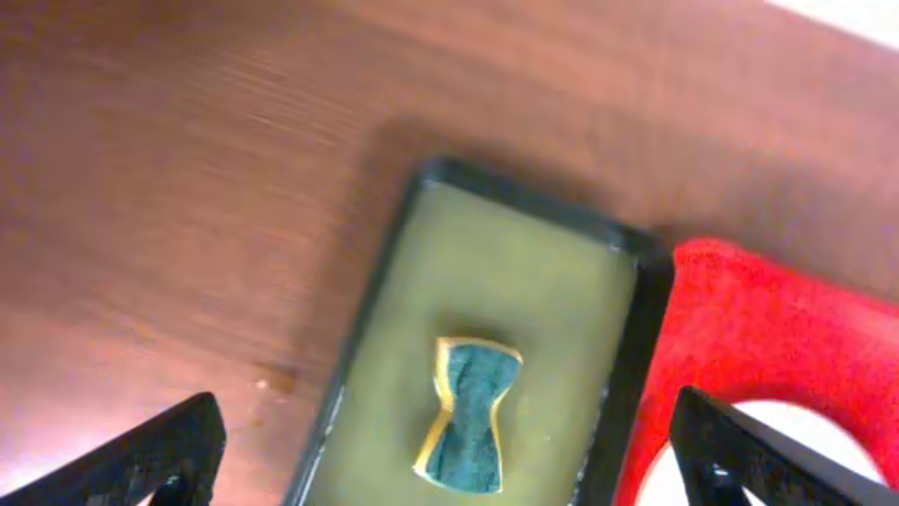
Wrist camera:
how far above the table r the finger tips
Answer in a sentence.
I'd estimate 224mm.

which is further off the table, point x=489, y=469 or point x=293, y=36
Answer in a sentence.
It's point x=489, y=469.

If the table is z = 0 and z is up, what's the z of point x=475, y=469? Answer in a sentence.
It's 28mm up.

